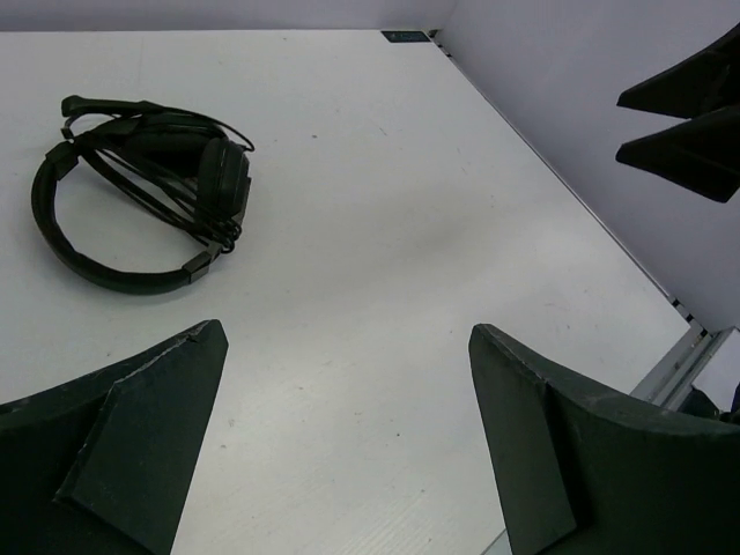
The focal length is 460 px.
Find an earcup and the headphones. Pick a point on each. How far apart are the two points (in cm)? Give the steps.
Earcup: pixel (224, 164), depth ~ 40.8 cm
Headphones: pixel (178, 149), depth ~ 41.6 cm
Gap in the image plane ~ 4.8 cm
Depth gap = 41.6 - 40.8 = 0.8 cm
Straight-line distance = sqrt(gap in the image plane**2 + depth gap**2) = sqrt(4.8**2 + 0.8**2) = 4.9 cm
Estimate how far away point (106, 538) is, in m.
0.085
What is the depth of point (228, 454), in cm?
35.5
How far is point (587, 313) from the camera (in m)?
0.602
